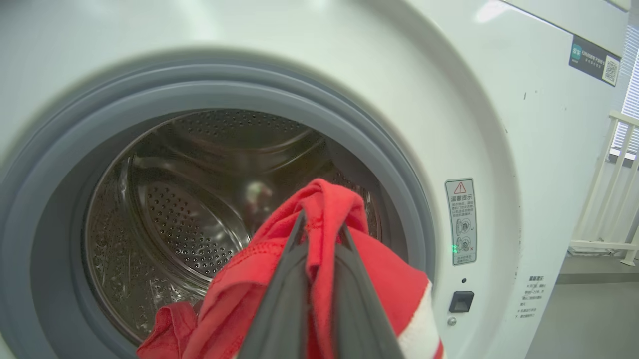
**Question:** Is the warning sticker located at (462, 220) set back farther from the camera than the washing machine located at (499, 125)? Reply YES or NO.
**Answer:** YES

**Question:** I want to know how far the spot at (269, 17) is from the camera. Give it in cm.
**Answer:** 13.2 cm

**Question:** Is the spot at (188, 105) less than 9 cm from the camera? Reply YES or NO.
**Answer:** NO

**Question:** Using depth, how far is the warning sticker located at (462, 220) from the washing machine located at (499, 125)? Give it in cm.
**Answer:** 7.7 cm

